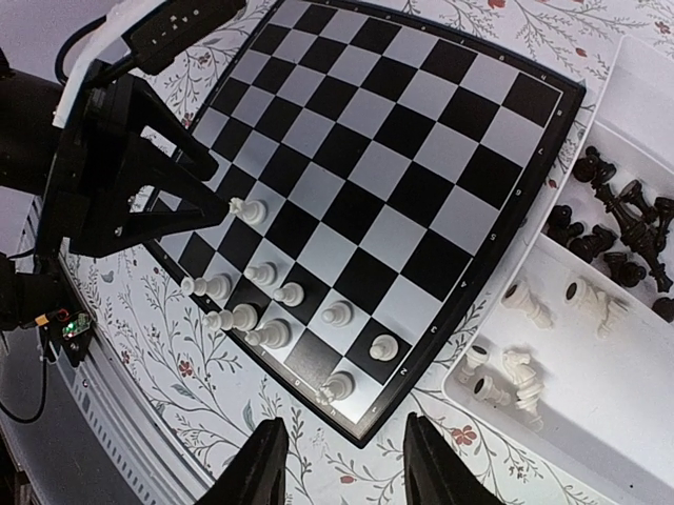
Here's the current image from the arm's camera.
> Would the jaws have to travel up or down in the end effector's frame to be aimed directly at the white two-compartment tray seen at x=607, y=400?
Down.
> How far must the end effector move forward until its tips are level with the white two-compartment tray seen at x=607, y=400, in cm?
5.0 centimetres.
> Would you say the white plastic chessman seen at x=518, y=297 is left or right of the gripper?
Right.
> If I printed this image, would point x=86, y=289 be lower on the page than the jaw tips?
No.
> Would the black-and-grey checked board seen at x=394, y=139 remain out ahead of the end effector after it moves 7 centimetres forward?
Yes.
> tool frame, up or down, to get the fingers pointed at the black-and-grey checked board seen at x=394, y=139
Up.
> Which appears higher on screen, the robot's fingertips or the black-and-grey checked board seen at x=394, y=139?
The black-and-grey checked board seen at x=394, y=139.
